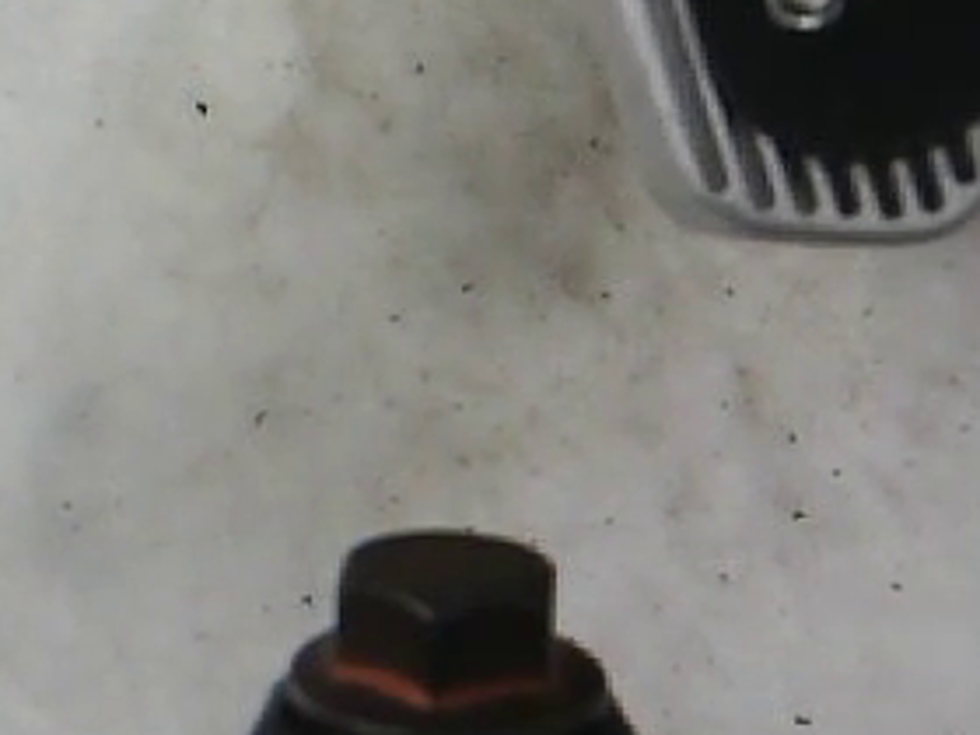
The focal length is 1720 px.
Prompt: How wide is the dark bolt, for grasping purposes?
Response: 1.3cm

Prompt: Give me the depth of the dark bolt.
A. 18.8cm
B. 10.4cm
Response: B

